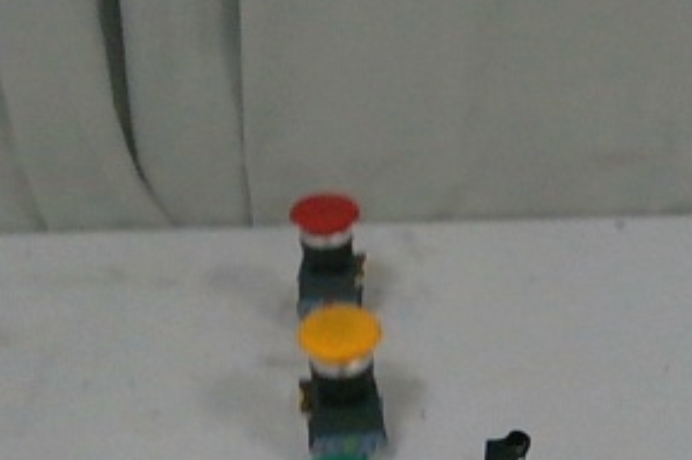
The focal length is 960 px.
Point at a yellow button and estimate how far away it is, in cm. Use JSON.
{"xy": [336, 333], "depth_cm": 42.0}
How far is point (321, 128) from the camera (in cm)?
59.9
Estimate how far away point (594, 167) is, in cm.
62.1
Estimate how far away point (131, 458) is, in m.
0.468
